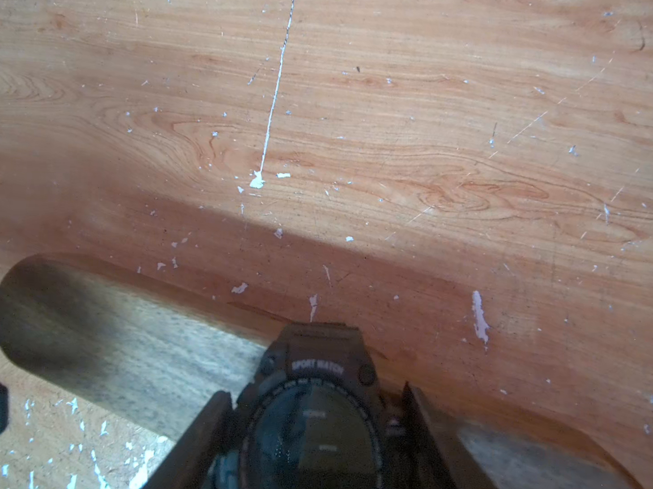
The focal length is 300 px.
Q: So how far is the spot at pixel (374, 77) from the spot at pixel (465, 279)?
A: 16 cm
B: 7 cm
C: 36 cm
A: A
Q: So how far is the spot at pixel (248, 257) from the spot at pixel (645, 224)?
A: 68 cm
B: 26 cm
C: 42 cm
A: B
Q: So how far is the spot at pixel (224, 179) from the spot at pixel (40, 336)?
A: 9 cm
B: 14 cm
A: B
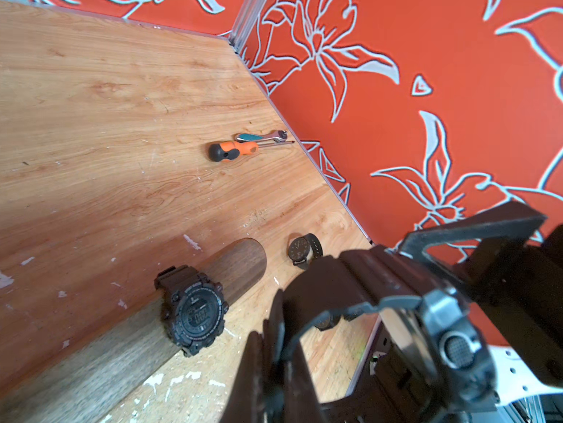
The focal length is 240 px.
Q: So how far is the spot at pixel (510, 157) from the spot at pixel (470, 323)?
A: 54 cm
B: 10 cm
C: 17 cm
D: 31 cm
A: A
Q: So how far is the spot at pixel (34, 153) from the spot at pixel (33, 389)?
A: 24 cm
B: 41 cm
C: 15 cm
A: A
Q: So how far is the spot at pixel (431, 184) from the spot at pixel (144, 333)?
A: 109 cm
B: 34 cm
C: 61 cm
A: C
